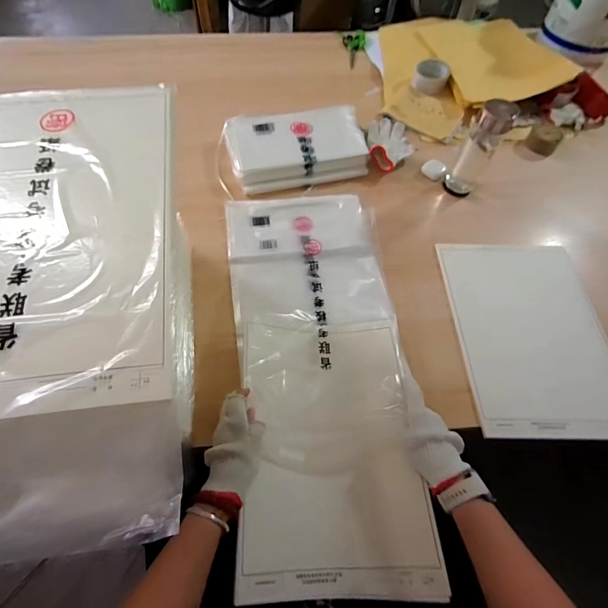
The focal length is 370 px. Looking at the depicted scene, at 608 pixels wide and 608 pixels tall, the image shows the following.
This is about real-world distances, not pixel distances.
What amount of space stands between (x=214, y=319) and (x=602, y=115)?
1073 mm

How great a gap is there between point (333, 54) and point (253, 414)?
1080mm

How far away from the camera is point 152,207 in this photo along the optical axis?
0.345 m

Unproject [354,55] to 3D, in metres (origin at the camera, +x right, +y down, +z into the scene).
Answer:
(0.142, -0.715, 1.096)

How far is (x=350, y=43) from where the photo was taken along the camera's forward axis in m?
1.114

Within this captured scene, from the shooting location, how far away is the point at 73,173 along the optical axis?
13.82 inches

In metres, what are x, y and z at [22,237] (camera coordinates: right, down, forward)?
(-0.249, -0.059, 0.310)

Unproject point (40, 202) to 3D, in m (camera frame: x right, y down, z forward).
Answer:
(-0.247, -0.095, 0.331)

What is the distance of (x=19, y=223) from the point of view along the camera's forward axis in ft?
1.036

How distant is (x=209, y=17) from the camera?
7.313 feet

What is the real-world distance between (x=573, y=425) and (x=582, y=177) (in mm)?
609

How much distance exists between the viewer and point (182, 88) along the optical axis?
1.015 meters

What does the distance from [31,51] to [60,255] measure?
43.93 inches

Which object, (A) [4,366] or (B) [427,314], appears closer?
(A) [4,366]

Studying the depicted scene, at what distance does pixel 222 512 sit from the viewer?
427 mm

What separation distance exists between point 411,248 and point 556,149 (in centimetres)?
46.7

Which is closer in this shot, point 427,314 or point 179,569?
point 179,569

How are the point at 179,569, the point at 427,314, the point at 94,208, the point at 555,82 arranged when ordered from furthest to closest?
the point at 555,82
the point at 427,314
the point at 179,569
the point at 94,208

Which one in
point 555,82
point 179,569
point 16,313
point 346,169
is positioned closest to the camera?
point 16,313

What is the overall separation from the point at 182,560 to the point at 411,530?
28.3cm

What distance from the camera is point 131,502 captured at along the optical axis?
0.254m

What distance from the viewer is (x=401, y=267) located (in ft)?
2.493

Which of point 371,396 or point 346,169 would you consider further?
point 346,169
